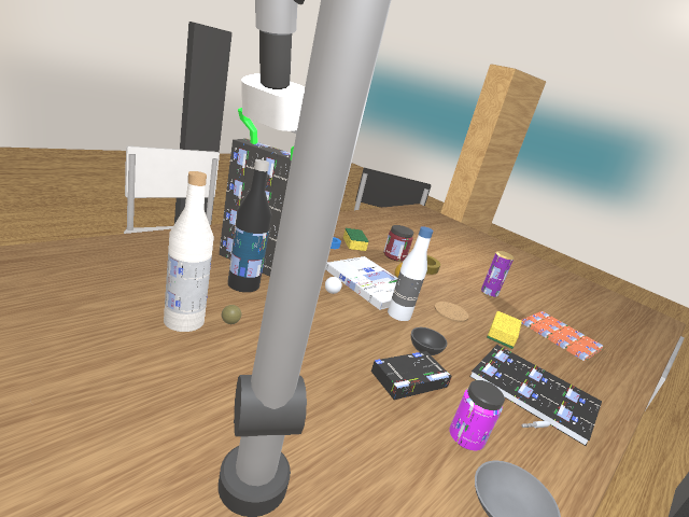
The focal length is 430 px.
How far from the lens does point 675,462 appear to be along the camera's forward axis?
212.5 centimetres

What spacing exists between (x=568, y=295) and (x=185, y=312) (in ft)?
4.056

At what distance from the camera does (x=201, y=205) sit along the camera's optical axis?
2.487 feet

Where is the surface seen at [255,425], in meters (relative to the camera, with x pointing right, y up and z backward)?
(-0.098, -0.186, -0.481)

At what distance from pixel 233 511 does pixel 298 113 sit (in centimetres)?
52.3

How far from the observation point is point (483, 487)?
644 mm

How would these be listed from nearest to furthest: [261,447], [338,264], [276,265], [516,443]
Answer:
[276,265]
[261,447]
[516,443]
[338,264]

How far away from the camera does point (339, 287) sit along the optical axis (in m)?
1.082

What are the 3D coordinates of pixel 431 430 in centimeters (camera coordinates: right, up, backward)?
(14.8, -29.3, -74.1)

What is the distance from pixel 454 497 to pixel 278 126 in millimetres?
590

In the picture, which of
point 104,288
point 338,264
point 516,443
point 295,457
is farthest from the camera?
point 338,264

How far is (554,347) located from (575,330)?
0.466ft

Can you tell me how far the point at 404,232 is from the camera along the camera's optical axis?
4.467 feet

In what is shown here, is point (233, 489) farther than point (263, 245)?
No

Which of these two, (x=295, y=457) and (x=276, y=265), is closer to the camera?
(x=276, y=265)

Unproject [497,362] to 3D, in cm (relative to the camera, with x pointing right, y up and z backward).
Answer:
(33.8, -22.9, -95.6)

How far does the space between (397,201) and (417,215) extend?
0.753m

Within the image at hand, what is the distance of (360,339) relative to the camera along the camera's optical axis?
0.940 m

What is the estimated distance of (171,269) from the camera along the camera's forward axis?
78.2 cm

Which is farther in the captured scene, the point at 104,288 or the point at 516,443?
the point at 104,288

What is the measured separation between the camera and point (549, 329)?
117.3cm

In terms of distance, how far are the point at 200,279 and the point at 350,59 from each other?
57.2 centimetres

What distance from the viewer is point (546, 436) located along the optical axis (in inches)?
31.21
